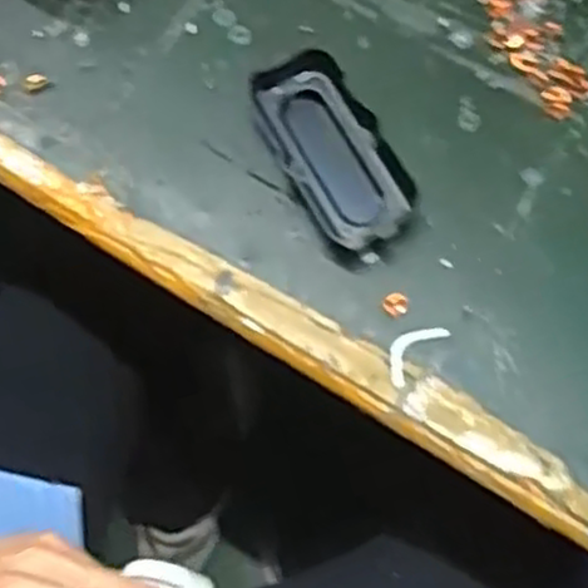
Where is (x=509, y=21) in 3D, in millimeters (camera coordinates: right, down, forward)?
(120, -152, 480)

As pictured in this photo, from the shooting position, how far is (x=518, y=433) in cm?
42.4

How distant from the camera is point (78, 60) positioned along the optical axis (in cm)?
48.5

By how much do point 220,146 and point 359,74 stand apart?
8.6 cm

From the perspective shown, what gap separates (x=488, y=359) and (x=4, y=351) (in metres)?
0.346

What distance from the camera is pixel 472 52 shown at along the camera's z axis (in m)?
0.478

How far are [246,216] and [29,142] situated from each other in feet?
0.418

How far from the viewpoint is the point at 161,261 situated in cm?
45.5

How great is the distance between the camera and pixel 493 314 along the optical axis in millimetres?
441

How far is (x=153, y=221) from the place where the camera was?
0.463 m

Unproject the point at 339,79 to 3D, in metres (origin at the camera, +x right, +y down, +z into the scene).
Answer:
(0.024, -0.113, 0.455)

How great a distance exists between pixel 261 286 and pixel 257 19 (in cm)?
15.5

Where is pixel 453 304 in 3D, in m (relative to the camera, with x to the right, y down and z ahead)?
(0.079, 0.004, 0.443)

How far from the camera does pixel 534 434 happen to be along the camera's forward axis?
0.425 metres

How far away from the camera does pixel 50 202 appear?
18.13 inches

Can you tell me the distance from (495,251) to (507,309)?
0.098 ft

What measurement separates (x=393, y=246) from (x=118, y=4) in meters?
0.213

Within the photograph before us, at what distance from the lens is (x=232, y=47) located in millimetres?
483
